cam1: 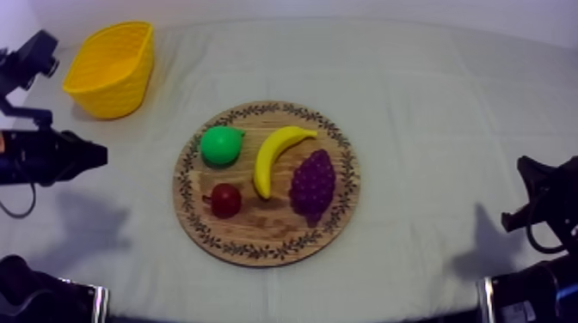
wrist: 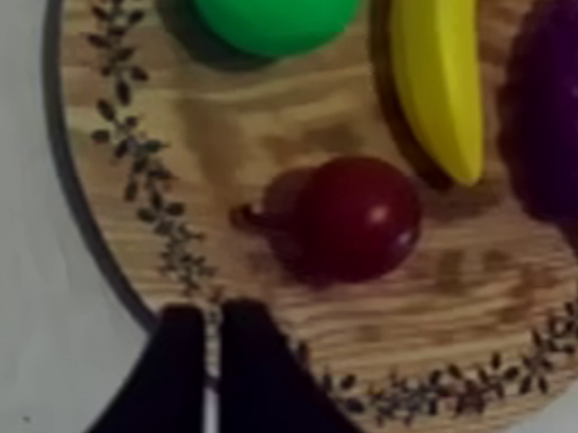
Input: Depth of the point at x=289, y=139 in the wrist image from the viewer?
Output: 38.3 centimeters
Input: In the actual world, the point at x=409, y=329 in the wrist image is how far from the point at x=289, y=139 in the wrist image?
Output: 10.0 centimeters
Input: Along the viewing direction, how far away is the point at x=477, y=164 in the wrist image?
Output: 39.3 centimeters
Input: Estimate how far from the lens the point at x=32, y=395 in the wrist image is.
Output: 31.9 centimeters
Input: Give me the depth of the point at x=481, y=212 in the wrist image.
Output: 41.9 centimeters
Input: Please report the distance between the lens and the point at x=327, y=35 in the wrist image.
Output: 34.6 centimeters
